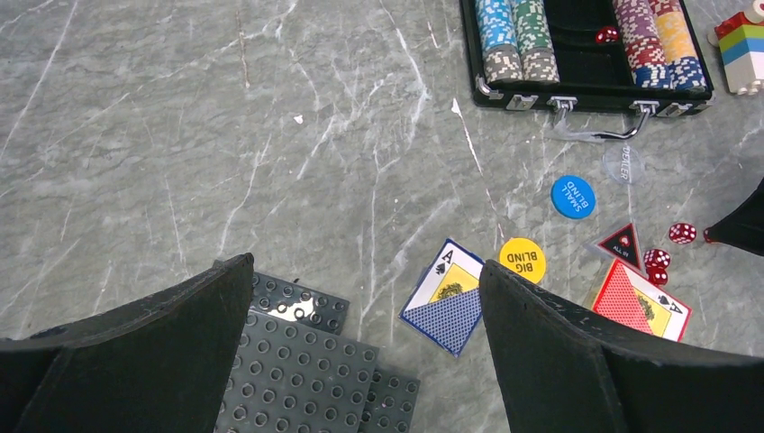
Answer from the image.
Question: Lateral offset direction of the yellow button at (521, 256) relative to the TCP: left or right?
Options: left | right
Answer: right

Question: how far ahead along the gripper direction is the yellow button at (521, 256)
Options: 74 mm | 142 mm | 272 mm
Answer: 142 mm

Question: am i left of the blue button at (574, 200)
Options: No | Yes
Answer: Yes

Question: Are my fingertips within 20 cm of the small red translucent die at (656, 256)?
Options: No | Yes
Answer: No

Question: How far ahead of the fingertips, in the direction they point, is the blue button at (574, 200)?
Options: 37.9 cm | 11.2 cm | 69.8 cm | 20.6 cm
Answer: 20.6 cm

